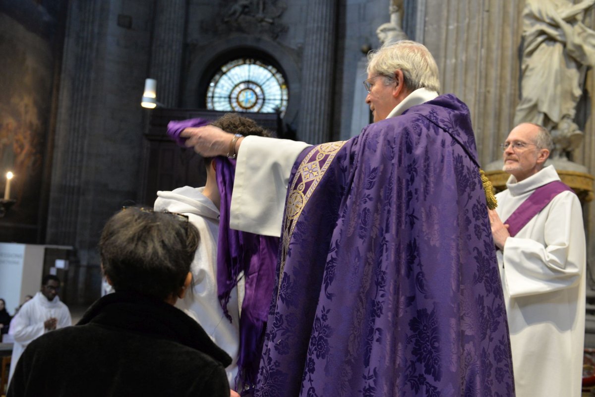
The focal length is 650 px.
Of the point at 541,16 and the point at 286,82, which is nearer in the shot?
the point at 541,16

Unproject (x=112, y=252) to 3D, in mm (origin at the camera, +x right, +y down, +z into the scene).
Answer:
(-411, 120, 1437)

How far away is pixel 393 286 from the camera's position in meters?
1.79

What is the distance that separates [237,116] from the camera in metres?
2.38

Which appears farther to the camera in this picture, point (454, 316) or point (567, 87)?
point (567, 87)

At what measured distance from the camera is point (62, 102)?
16.5 meters

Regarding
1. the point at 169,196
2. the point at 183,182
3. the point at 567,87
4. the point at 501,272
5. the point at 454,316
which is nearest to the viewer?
the point at 454,316

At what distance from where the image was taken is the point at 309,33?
16.1 m

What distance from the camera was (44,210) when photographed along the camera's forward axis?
638 inches

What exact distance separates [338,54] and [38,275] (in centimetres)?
896

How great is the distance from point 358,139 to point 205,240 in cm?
64

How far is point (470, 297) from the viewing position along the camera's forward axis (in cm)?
187

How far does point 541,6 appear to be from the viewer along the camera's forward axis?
5574 millimetres

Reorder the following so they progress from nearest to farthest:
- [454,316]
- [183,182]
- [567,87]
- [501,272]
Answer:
[454,316], [501,272], [567,87], [183,182]

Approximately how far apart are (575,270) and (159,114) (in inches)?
525

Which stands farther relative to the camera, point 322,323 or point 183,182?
point 183,182

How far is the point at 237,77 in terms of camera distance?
1803 centimetres

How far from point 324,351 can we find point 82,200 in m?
15.6

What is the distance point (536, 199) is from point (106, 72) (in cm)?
1516

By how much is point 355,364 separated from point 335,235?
0.37m

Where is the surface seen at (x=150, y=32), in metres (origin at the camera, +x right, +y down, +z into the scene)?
(-3.99, -4.49, 17.50)

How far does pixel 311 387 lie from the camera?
1.77 metres

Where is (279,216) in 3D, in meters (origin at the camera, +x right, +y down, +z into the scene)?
(-0.06, 0.06, 2.15)
